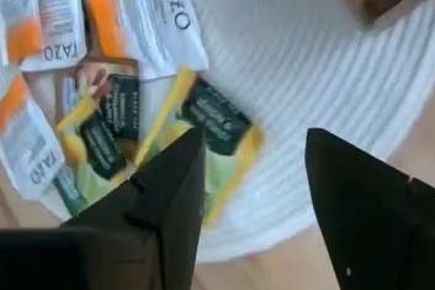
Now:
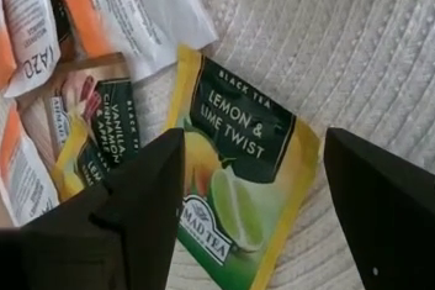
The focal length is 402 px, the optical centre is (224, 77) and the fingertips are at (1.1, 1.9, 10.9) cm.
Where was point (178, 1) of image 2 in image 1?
[187, 40]
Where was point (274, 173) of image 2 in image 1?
[233, 151]
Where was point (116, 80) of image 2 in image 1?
[126, 76]
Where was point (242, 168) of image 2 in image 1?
[214, 146]
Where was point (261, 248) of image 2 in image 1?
[218, 192]
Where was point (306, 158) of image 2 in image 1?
[254, 144]
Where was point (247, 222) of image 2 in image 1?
[212, 177]
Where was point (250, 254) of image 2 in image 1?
[211, 196]
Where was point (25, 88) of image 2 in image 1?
[41, 66]
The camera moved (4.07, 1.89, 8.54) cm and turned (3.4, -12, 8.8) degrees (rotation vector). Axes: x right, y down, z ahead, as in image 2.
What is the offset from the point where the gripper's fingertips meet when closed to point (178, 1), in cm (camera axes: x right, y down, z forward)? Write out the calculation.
Match in image 1: (187, 40)
Lens distortion: small
Corrected for the turn = (187, 40) rotated by (-3.4, 12, -8.8) degrees = (268, 64)
Disparity in x = 268 - 178 = 90 px
Pixels from centre = 268 - 224 = 44 px
Depth = (focal length · move right - pixels from centre · move ahead) / disparity = (402 · 4.07 - 44 · 8.54) / 90 = (1636.14 - 375.76) / 90 = 1260.38 / 90 = 14.0 cm
Right of the camera = (x - centre x) · depth / focal length = (178 - 224) · 14.0 / 402 = -1.6 cm
Down from the camera = (y - centre y) · depth / focal length = (1 - 77) · 14.0 / 402 = -2.6 cm
From the fingertips = (right, down, depth) - fingertips = (-1.6, -2.6, 14.0) - (1.1, 1.9, 10.9) = (-2.7, -4.5, 3.1) cm
If I closed now, would that point be between the fingertips? no
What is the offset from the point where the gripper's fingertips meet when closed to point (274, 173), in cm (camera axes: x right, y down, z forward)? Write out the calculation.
Match in image 1: (233, 151)
Lens distortion: small
Corrected for the turn = (233, 151) rotated by (-3.4, 12, -8.8) degrees = (333, 170)
Disparity in x = 333 - 274 = 59 px
Pixels from centre = 333 - 224 = 109 px
Depth = (focal length · move right - pixels from centre · move ahead) / disparity = (402 · 4.07 - 109 · 8.54) / 59 = (1636.14 - 930.86) / 59 = 705.28 / 59 = 12.0 cm
Right of the camera = (x - centre x) · depth / focal length = (274 - 224) · 12.0 / 402 = 1.5 cm
Down from the camera = (y - centre y) · depth / focal length = (173 - 77) · 12.0 / 402 = 2.9 cm
From the fingertips = (right, down, depth) - fingertips = (1.5, 2.9, 12.0) - (1.1, 1.9, 10.9) = (0.4, 1.0, 1.1) cm
If I closed now, would that point be between the fingertips? maybe
